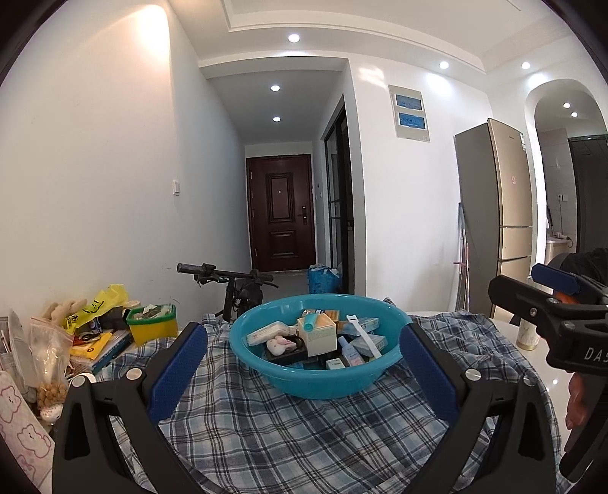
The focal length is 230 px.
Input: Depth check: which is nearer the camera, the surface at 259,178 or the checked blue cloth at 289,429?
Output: checked blue cloth at 289,429
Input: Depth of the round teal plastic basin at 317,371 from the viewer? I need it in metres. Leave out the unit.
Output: 0.28
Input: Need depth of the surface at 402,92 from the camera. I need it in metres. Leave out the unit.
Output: 1.47
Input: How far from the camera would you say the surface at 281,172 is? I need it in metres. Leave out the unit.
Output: 4.10
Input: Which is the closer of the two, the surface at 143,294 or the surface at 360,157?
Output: surface at 143,294
